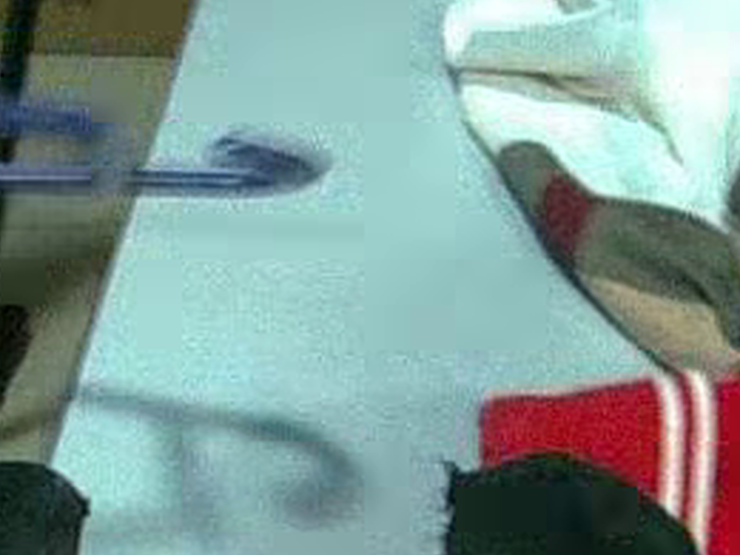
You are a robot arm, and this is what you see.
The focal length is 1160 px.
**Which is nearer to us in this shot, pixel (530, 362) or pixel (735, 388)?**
I'd say pixel (735, 388).

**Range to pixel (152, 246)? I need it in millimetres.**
About 279 mm from the camera.

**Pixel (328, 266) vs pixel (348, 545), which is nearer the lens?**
Looks like pixel (348, 545).

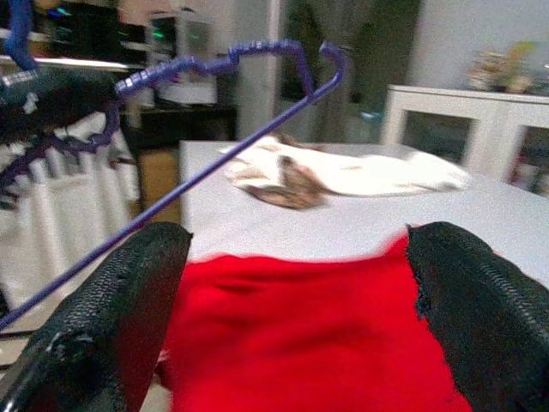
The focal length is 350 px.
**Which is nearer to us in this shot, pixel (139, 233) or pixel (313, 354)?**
I'd say pixel (139, 233).

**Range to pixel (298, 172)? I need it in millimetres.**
About 582 mm from the camera.

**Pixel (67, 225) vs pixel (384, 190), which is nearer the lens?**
Looks like pixel (384, 190).

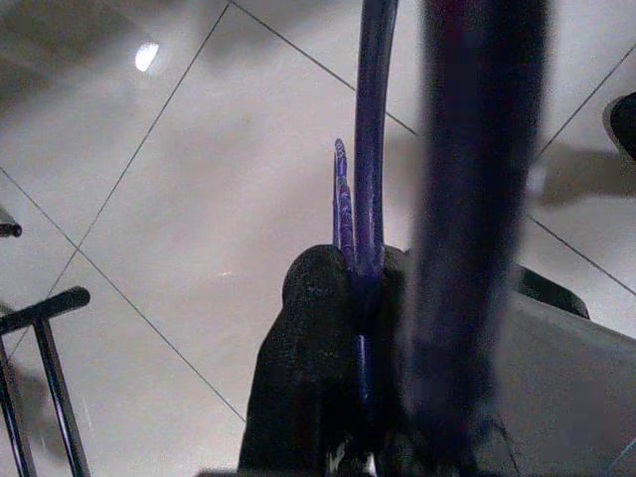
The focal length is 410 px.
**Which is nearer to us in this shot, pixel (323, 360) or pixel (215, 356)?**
I'd say pixel (323, 360).

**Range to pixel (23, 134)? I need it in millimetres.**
About 888 mm from the camera.

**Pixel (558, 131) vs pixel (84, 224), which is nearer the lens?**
Looks like pixel (558, 131).

